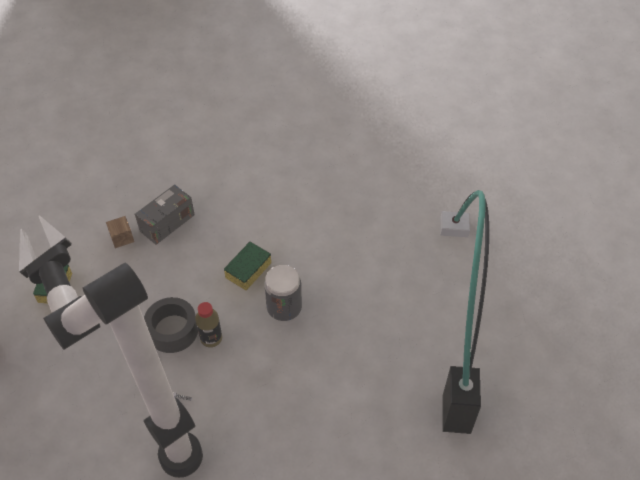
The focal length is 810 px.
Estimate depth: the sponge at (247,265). ~1.80m
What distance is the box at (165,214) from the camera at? ~1.85m
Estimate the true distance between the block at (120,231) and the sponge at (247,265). ~0.31m
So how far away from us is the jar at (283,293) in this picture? ~1.67m
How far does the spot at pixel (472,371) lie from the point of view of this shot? ~1.54m
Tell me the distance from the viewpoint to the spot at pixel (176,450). ~1.48m
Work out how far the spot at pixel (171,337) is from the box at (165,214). ~0.31m
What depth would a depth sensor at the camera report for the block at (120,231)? ~1.85m
